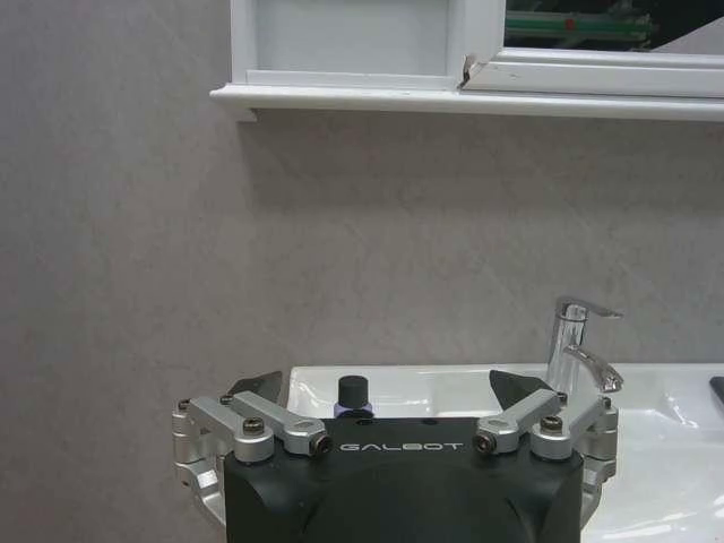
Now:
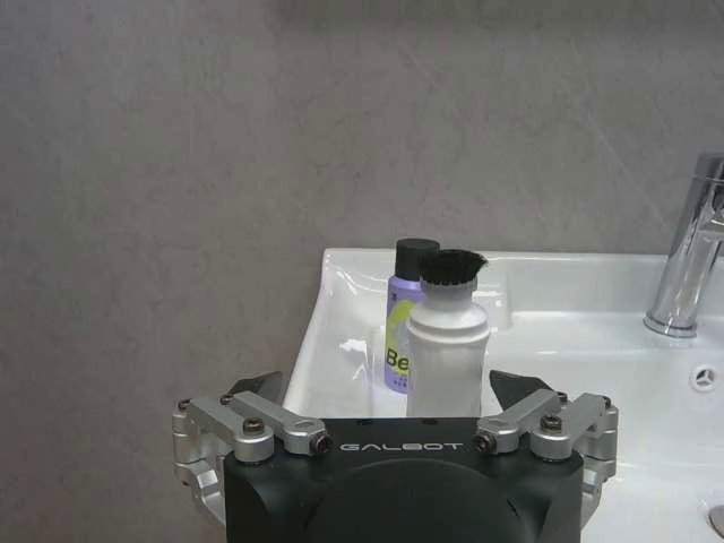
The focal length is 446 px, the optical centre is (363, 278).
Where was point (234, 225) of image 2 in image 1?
[221, 350]
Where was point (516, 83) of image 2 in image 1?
[430, 244]
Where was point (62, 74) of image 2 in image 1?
[93, 242]
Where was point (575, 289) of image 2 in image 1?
[485, 393]
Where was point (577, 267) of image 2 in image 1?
[485, 376]
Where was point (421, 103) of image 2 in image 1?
[362, 259]
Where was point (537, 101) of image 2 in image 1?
[447, 256]
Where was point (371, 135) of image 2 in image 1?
[326, 282]
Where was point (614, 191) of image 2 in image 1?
[509, 317]
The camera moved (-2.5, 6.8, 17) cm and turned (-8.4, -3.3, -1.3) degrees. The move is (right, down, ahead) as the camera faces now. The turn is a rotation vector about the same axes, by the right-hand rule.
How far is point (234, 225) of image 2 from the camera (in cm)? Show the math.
Match in image 1: (221, 350)
Lens distortion: small
Without the rotation = (221, 350) rotated by (8.4, 3.3, 1.3) degrees = (250, 281)
Parallax in y = 281 - 225 = 56 px
Pixels from centre = 281 - 278 = 3 px
Depth = (focal length · move down - pixels from centre · move ahead) / parallax = (446 · 6.8 - 3 · 17) / 56 = (3032.8 - 51) / 56 = 2981.8 / 56 = 53.2 cm
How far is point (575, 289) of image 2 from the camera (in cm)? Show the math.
Match in image 1: (485, 393)
Lens distortion: small
Without the rotation = (485, 393) rotated by (8.4, 3.3, 1.3) degrees = (507, 330)
Parallax in x = 507 - 575 = -68 px
Pixels from centre = 507 - 363 = 144 px
Depth = (focal length · move right - pixels from centre · move ahead) / parallax = (446 · (-2.5) - 144 · 17) / (-68) = (-1115 - 2448) / (-68) = -3563 / (-68) = 52.4 cm
